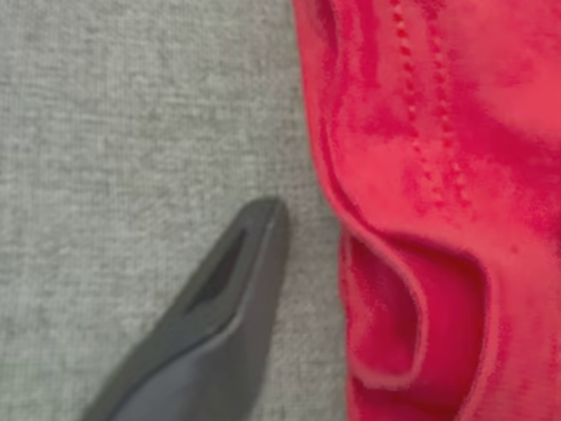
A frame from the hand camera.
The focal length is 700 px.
Q1. is the spot at column 219, row 206 closer than 0.05 m to the camera
A1. nope

Q2. Give me the range from the camera to the spot at column 510, row 134. Answer in m.
A2. around 0.095 m

Q3. Along the viewing direction, how far away is the spot at column 477, row 199 (m)?
A3. around 0.093 m

Q4. How far off is the spot at column 122, row 341 from whoever took this picture (m)?
A4. around 0.086 m

